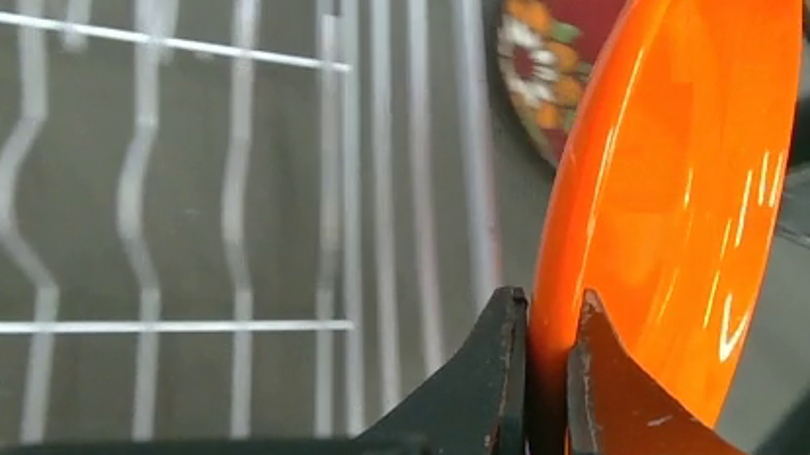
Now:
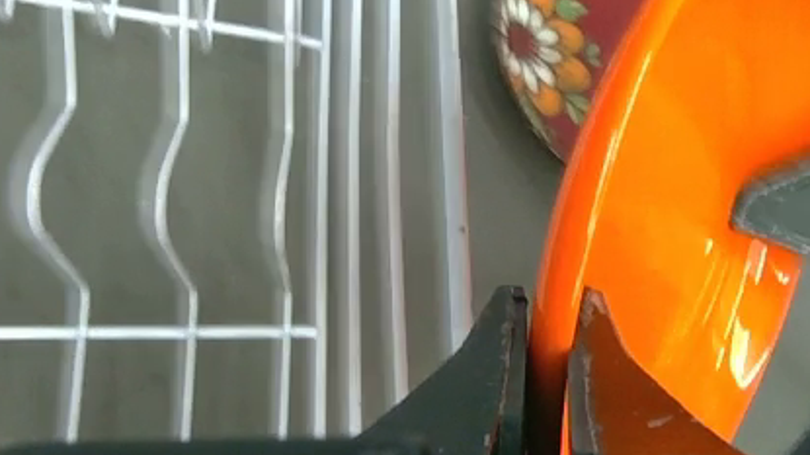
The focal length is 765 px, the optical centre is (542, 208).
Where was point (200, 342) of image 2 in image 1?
[254, 334]
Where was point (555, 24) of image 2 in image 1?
[551, 46]
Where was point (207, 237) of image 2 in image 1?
[257, 242]
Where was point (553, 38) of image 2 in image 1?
[550, 58]
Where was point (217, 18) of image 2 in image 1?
[259, 47]
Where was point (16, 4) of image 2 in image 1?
[87, 38]
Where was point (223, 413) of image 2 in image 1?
[269, 401]
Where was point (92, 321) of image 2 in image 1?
[162, 316]
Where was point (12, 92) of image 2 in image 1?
[87, 116]
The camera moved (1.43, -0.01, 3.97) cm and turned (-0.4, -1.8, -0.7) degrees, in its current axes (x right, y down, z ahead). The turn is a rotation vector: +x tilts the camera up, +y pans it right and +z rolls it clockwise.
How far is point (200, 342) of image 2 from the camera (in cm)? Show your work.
Match in image 1: (254, 334)
Lens distortion: small
With the camera's turn undone = (254, 334) rotated by (0.4, 1.8, 0.7) degrees = (280, 324)
Parallax in x = 280 - 200 = 80 px
Pixels from centre = 280 - 542 = -262 px
Depth = (focal length * move right - pixels from centre * move ahead) / parallax = (765 * 1.43 - (-262) * 3.97) / 80 = (1093.95 - (-1040.14)) / 80 = 2134.09 / 80 = 26.7 cm
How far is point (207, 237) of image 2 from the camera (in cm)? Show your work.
Match in image 1: (257, 242)
Lens distortion: small
With the camera's turn undone = (257, 242) rotated by (0.4, 1.8, 0.7) degrees = (284, 233)
Parallax in x = 284 - 207 = 77 px
Pixels from centre = 284 - 542 = -258 px
Depth = (focal length * move right - pixels from centre * move ahead) / parallax = (765 * 1.43 - (-258) * 3.97) / 77 = (1093.95 - (-1024.26)) / 77 = 2118.21 / 77 = 27.5 cm
